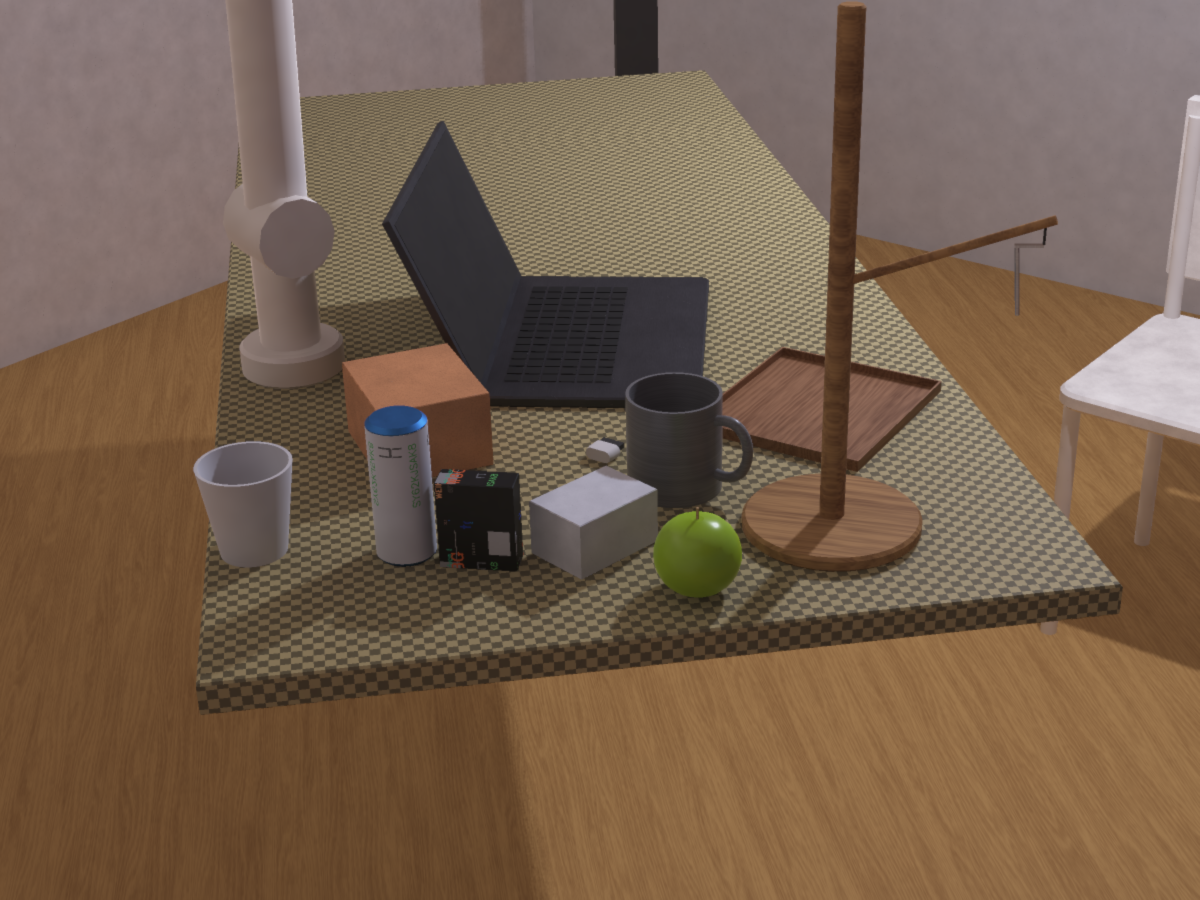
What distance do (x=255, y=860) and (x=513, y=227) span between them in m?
1.01

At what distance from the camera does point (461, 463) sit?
1.70 m

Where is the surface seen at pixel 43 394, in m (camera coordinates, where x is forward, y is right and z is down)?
(4.041, -1.268, -0.126)

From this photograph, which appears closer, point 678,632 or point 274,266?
point 678,632

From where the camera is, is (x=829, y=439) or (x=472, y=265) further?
(x=472, y=265)

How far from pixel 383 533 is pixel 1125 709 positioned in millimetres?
1722

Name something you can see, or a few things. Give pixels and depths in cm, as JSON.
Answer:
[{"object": "mug", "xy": [680, 438], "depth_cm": 159.2}, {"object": "can", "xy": [401, 485], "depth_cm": 150.2}]

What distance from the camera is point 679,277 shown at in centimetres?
210.0

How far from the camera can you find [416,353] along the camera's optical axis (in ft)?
5.78

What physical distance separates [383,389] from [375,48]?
333.6cm

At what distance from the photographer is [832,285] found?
4.829ft

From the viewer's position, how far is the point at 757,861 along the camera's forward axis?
100.55 inches

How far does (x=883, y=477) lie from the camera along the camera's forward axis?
1667 millimetres

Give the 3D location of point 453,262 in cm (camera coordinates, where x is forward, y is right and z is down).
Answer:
(188.6, -15.6, -19.9)

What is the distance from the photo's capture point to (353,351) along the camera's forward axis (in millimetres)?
1960

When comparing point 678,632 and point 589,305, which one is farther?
point 589,305

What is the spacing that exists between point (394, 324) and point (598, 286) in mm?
244

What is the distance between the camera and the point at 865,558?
59.53 inches
